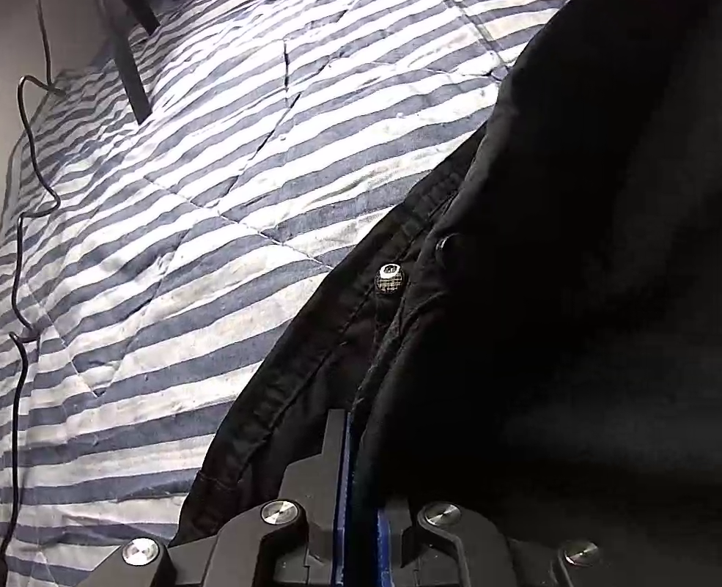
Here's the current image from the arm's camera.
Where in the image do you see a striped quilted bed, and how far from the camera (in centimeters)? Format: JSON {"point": [213, 173], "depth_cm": 21.2}
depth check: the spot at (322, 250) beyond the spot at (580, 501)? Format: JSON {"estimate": true}
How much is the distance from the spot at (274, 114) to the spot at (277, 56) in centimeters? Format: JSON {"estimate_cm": 5.9}
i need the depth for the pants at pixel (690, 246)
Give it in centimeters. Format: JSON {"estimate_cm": 10.6}
